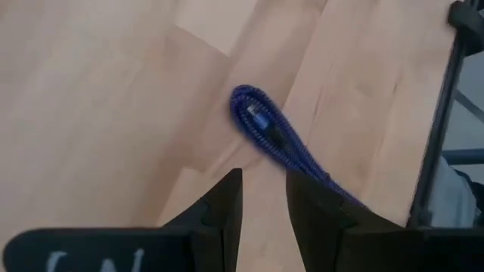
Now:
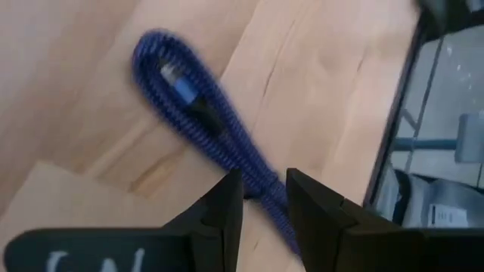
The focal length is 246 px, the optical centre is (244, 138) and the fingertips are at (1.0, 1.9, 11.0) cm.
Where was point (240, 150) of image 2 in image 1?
[299, 157]
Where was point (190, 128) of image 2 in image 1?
[265, 143]
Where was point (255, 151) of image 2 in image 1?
[310, 158]
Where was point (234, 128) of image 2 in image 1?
[294, 142]
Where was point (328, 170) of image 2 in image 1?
[373, 176]
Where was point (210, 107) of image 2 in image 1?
[277, 129]
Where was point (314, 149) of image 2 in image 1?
[358, 158]
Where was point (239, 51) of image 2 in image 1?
[295, 87]
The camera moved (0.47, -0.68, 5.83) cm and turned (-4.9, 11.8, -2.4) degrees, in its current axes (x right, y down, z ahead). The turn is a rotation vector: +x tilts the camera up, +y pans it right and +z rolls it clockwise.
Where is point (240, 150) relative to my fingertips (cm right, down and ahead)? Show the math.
In image 1: (299, 157)
Lens distortion: small
Corrected for the turn = (299, 157) rotated by (4.9, -11.8, 2.4) degrees = (247, 137)
Disparity in y = 137 - 150 = -13 px
Pixels from centre = 137 - 138 = -1 px
Depth = (focal length * move down - pixels from centre * move ahead) / disparity = (246 * (-0.68) - (-1) * 5.83) / (-13) = (-167.28 - (-5.83)) / (-13) = -161.45 / (-13) = 12.4 cm
Right of the camera = (x - centre x) * depth / focal length = (240 - 244) * 12.4 / 246 = -0.2 cm
Down from the camera = (y - centre y) * depth / focal length = (150 - 138) * 12.4 / 246 = 0.6 cm
Offset = (right, down, depth) - fingertips = (-0.2, 0.6, 12.4) - (1.0, 1.9, 11.0) = (-1.2, -1.3, 1.4) cm
Would the fingertips close on that exact spot? no
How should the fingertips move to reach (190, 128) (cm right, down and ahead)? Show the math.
In image 1: (265, 143)
Lens distortion: small
Corrected for the turn = (265, 143) rotated by (4.9, -11.8, 2.4) degrees = (214, 122)
Disparity in x = 214 - 190 = 24 px
Pixels from centre = 214 - 244 = -30 px
Depth = (focal length * move right - pixels from centre * move ahead) / disparity = (246 * 0.47 - (-30) * 5.83) / 24 = (115.62 - (-174.9)) / 24 = 290.52 / 24 = 12.1 cm
Right of the camera = (x - centre x) * depth / focal length = (190 - 244) * 12.1 / 246 = -2.7 cm
Down from the camera = (y - centre y) * depth / focal length = (128 - 138) * 12.1 / 246 = -0.5 cm
Offset = (right, down, depth) - fingertips = (-2.7, -0.5, 12.1) - (1.0, 1.9, 11.0) = (-3.7, -2.4, 1.1) cm
Would the fingertips close on that exact spot? no
